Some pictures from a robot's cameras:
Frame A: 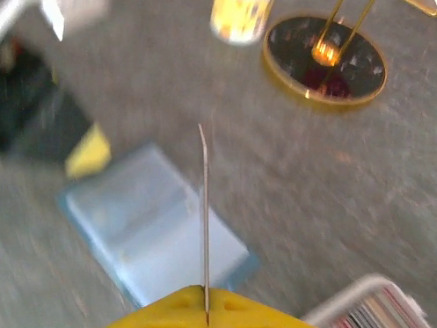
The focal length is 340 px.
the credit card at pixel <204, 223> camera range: 294 mm
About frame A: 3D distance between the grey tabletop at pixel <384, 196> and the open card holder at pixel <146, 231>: 240 mm
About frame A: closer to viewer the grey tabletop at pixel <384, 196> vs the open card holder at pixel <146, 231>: the open card holder
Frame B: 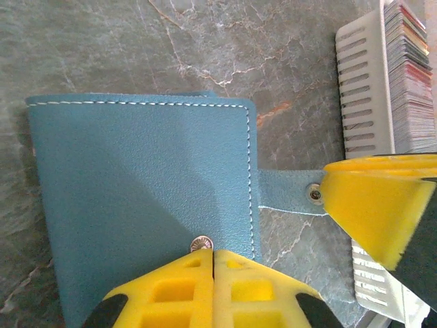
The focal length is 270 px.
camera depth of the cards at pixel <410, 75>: 205 mm
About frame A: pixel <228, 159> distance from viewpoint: 349 mm
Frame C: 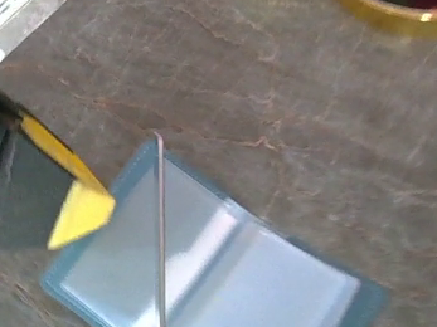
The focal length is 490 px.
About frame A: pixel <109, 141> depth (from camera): 340 mm
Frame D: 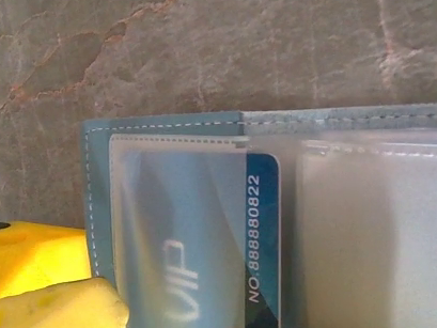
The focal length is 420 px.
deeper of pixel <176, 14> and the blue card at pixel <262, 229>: pixel <176, 14>
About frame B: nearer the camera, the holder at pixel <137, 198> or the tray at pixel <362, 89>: the holder
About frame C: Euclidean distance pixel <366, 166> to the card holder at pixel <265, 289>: 96 mm
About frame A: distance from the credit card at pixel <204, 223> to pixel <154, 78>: 187 mm
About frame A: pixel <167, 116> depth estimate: 366 mm
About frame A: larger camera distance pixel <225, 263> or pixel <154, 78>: pixel <154, 78>
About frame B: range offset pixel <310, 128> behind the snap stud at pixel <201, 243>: 109 mm
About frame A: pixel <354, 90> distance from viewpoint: 398 mm
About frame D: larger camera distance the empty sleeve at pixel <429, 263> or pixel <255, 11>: pixel <255, 11>
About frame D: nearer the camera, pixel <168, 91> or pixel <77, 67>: pixel <168, 91>
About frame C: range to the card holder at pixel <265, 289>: 263 mm
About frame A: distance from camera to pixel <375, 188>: 357 mm
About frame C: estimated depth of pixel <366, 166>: 298 mm
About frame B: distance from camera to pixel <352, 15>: 272 mm
